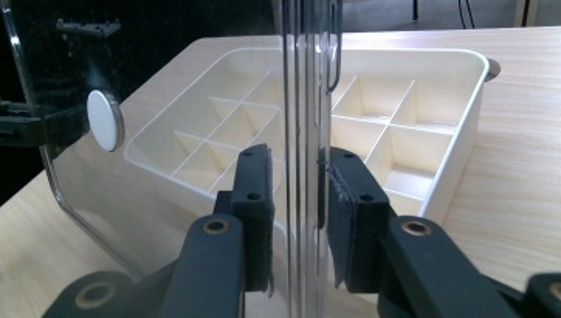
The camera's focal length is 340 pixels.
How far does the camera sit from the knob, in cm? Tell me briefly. The depth of the knob is 22.3 centimeters.
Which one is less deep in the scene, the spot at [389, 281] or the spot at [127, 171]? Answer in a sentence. In this photo, of the spot at [389, 281] and the spot at [127, 171], the one closer to the camera is the spot at [389, 281].
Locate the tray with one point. [372, 107]
